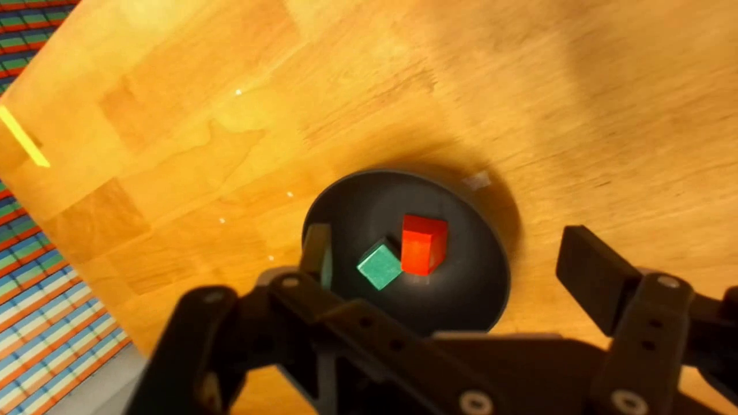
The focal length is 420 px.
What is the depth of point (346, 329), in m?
0.088
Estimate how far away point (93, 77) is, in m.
0.446
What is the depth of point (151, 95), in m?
0.429
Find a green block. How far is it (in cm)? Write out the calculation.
Position in the image: (377, 267)
Endpoints: (367, 251), (394, 278)
Span in pixels = √((394 − 367)² + (278 − 251)²) = 38 px
Real span ≈ 3.6 cm
Distance = focal length × real span / span in pixels = 420 × 3.6 / 38 = 39.8 cm
